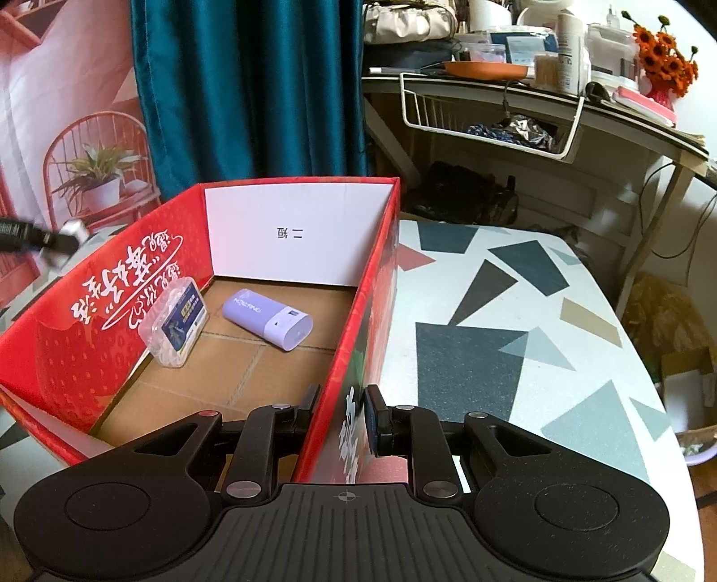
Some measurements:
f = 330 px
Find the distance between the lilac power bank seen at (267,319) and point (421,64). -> 703mm.
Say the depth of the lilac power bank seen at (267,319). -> 296mm.
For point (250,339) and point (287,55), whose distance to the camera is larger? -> Point (287,55).
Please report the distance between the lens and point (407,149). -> 884mm.
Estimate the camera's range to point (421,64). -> 603mm.
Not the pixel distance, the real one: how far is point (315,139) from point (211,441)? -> 661mm.
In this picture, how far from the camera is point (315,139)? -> 613mm.
